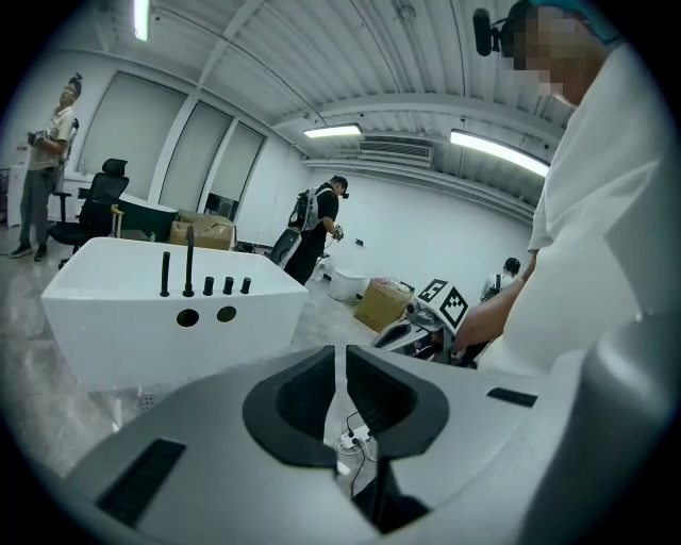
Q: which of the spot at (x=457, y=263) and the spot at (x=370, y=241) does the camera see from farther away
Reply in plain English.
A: The spot at (x=370, y=241), by depth.
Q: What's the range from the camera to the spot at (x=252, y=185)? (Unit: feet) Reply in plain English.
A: Maybe 10 feet.
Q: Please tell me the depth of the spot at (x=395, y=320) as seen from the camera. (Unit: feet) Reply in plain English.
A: I'd say 7 feet.
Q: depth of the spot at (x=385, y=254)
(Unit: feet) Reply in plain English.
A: I'd estimate 10 feet.
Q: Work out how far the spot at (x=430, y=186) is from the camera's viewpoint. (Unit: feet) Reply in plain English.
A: 8 feet or so.
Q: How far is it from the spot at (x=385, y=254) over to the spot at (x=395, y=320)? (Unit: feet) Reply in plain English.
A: 5 feet or so.
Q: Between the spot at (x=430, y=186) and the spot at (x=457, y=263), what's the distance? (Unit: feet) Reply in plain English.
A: approx 5 feet
